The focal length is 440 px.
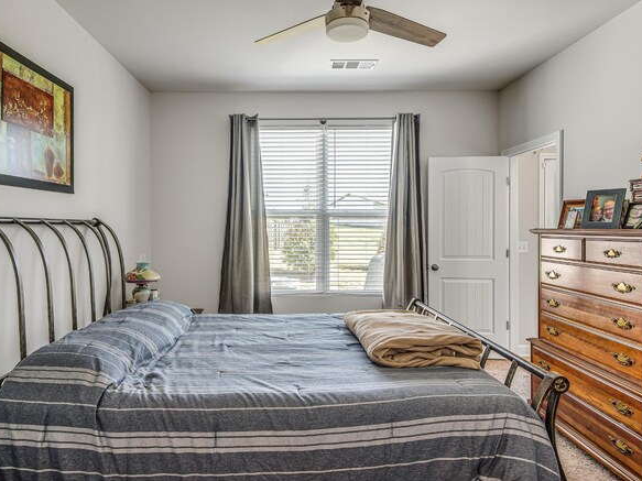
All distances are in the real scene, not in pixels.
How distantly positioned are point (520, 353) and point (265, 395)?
377 centimetres

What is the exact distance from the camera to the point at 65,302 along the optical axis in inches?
111

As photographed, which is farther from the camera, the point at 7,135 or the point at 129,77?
the point at 129,77

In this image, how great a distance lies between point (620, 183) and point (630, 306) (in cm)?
102

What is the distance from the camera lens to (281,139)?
454 cm

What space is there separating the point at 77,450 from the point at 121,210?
2525 millimetres

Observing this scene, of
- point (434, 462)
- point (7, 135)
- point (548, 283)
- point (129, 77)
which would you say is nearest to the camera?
point (434, 462)

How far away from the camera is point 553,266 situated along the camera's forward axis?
2.92m

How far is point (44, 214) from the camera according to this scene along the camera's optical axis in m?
2.58

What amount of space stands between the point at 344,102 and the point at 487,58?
1.43 m

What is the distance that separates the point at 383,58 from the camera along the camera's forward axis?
11.9 feet

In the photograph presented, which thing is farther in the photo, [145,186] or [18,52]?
[145,186]

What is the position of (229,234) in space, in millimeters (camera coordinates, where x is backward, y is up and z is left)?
(-4400, 54, 907)

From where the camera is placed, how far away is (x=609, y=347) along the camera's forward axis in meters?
2.40

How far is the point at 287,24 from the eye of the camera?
3.02 m

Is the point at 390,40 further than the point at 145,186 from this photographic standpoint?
No

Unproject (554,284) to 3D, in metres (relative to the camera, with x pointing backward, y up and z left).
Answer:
(-2.90, -0.29, -1.53)

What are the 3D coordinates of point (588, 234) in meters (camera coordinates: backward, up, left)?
(-2.55, 0.03, -1.54)

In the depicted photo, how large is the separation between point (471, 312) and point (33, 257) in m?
3.72

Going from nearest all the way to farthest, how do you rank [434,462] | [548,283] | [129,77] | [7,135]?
[434,462] < [7,135] < [548,283] < [129,77]

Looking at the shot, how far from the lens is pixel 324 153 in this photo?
456 cm

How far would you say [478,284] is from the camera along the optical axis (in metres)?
4.42

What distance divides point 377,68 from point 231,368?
2910mm
